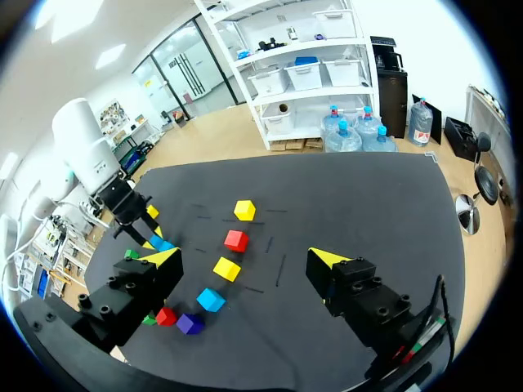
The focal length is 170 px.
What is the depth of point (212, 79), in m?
3.307
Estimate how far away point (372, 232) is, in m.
0.234
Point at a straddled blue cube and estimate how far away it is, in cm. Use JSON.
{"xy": [209, 298], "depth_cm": 23.5}
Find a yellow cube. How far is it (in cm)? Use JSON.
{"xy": [225, 269], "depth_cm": 26.6}
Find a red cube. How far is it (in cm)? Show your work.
Position in the image: (237, 240)
Edges: (226, 237), (246, 244)
Size in the image = √((246 - 226)² + (244 - 237)²) = 21 px
Actual size ≈ 3.9 cm
Distance = focal length × actual size / size in the image = 170 × 3.9 / 21 = 31.6 cm
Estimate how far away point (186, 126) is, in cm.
395.7
